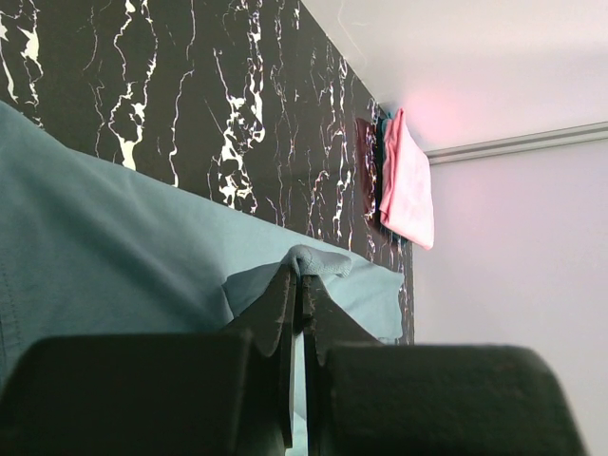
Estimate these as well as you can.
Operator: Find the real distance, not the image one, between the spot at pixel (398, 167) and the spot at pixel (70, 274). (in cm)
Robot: Around 56.4 cm.
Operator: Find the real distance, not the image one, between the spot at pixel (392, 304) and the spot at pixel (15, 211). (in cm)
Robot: Around 58.6 cm.
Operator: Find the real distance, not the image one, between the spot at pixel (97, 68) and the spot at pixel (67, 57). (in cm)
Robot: Around 1.7 cm.
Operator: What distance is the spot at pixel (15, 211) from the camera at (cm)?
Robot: Roughly 17.7 cm.
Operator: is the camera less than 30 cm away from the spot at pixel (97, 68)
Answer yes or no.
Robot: Yes
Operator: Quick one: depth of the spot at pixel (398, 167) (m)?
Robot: 0.660 m.
